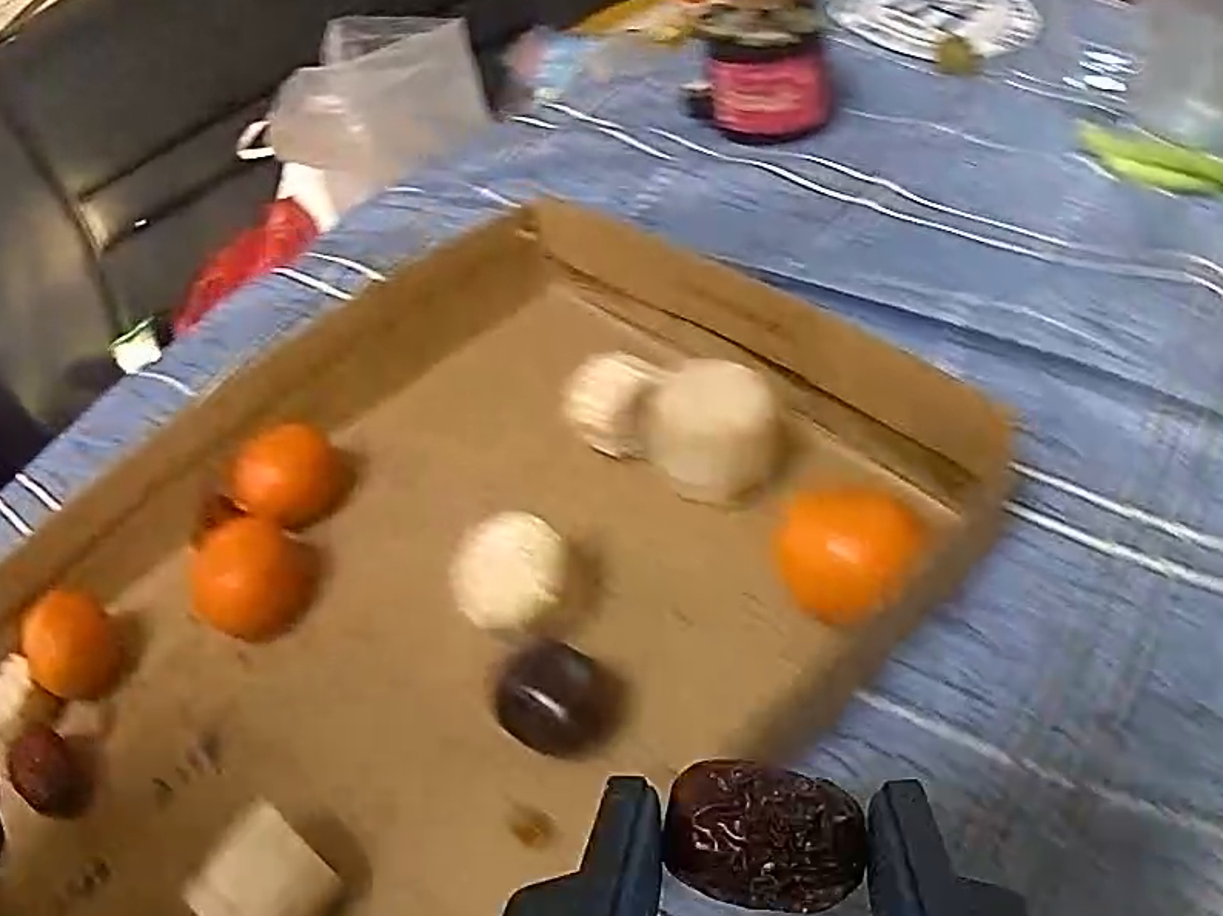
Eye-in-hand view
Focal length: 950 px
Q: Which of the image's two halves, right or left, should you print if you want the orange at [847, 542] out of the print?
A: left
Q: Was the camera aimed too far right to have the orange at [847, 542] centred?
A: no
